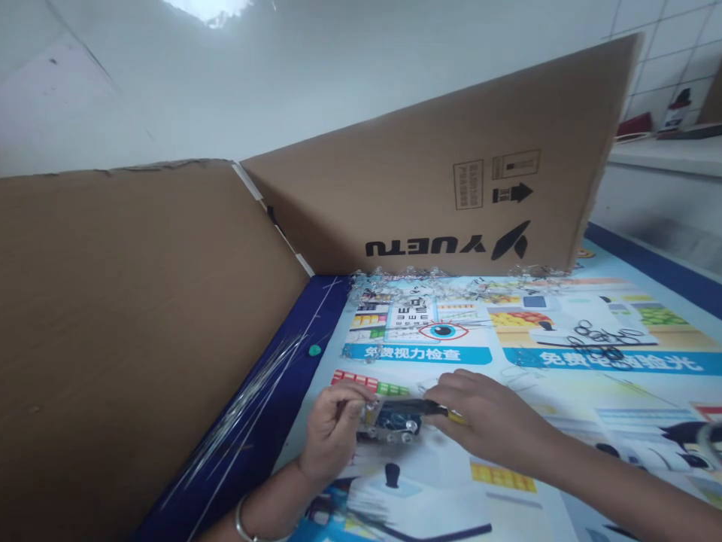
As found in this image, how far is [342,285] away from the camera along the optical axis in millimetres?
697

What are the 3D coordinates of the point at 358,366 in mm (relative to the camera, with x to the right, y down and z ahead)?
(-6, 221, 416)

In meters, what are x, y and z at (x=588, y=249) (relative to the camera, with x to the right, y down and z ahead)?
(0.541, -0.067, 0.579)

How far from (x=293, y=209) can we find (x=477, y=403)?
0.59 m

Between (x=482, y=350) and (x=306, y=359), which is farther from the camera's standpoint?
(x=306, y=359)

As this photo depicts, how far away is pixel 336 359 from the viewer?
1.445 ft

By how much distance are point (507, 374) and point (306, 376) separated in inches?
12.93

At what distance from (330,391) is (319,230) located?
19.19 inches

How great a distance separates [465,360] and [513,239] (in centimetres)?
32.5

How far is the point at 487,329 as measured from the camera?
43.0cm

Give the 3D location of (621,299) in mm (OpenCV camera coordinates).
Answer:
(453, 66, 426)

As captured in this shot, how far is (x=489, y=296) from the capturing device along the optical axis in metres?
0.49

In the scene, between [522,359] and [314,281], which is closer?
[522,359]

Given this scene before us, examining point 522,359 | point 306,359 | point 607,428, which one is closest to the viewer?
point 607,428

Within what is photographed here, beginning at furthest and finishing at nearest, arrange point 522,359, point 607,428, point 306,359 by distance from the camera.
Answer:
point 306,359 → point 522,359 → point 607,428

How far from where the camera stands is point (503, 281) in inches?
19.54

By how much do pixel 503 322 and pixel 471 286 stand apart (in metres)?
0.11

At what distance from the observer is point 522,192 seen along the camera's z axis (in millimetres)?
421

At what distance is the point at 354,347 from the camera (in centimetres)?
45.6

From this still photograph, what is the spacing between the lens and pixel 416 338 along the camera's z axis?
0.45m

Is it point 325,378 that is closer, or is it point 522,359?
point 522,359

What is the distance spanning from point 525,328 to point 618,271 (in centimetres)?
28.3

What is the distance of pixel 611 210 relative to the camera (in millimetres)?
741
